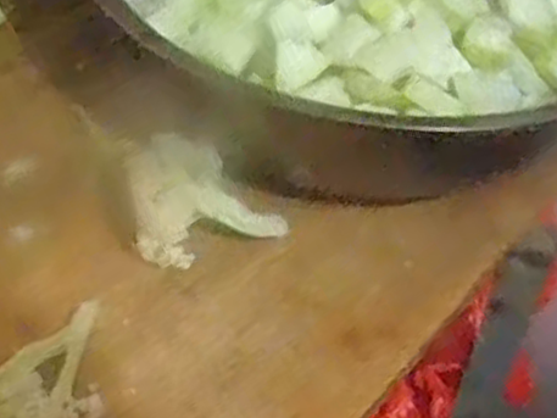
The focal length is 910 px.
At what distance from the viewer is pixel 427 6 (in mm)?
556

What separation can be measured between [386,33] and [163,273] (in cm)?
19.8

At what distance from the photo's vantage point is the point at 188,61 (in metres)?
0.498

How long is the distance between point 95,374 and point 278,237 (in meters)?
0.137

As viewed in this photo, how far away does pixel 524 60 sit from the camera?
57.0 cm

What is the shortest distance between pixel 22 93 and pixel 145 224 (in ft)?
0.567

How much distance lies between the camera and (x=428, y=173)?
55.9cm

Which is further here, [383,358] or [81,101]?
[81,101]

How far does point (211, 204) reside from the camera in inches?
20.71

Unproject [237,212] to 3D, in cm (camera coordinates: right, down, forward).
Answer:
(-2.4, 0.2, 53.1)

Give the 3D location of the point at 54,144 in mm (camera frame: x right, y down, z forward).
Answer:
(-144, -42, 588)

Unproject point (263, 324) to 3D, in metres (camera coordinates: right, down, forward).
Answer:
(-0.008, 0.064, 0.503)

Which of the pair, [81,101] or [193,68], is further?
[81,101]

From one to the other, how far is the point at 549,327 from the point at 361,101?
522mm

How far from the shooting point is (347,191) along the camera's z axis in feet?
1.842

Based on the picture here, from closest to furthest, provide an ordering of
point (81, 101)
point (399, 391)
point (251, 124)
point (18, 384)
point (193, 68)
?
point (18, 384) < point (193, 68) < point (251, 124) < point (81, 101) < point (399, 391)

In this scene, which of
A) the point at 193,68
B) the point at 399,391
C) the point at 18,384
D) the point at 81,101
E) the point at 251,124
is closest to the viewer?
the point at 18,384

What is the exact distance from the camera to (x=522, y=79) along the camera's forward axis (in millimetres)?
571

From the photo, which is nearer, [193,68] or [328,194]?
[193,68]

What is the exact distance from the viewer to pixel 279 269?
0.530 metres

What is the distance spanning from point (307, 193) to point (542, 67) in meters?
0.171

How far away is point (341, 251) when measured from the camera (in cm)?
54.4

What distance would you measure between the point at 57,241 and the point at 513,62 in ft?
0.979
